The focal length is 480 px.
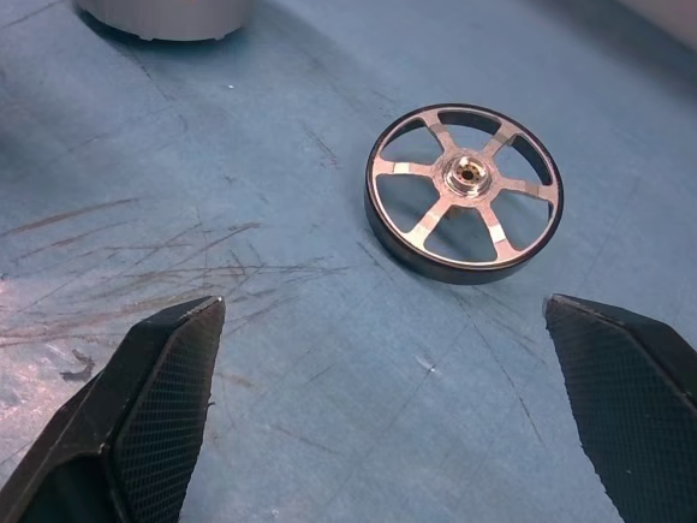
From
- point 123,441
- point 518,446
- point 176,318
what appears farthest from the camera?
point 518,446

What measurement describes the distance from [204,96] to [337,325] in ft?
0.42

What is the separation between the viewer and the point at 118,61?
21.6cm

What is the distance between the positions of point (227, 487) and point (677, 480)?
0.359ft

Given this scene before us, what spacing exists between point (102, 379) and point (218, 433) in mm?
81

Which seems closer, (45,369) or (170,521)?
(170,521)

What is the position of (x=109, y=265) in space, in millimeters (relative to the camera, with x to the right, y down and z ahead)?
(-82, 1, 160)

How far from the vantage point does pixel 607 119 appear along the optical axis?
0.32 m

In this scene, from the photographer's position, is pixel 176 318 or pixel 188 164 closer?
pixel 176 318

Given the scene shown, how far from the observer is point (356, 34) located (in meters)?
0.29

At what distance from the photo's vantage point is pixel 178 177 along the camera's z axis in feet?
0.62

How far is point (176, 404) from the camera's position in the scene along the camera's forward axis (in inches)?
2.98

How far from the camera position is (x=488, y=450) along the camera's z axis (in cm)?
16.3

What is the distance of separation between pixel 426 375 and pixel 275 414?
5.6 centimetres

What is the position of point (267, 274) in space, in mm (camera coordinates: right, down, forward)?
(-30, 5, 177)

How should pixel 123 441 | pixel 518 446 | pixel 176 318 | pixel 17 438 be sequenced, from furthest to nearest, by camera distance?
1. pixel 518 446
2. pixel 17 438
3. pixel 176 318
4. pixel 123 441

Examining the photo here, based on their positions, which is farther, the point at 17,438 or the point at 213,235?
the point at 213,235

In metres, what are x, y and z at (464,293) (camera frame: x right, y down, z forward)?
(0.048, 0.013, 0.200)

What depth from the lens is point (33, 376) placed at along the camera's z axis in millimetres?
133

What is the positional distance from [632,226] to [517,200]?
0.07 meters

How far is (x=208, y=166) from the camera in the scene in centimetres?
19.7

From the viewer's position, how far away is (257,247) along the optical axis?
18.2 centimetres

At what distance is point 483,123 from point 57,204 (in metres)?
0.18
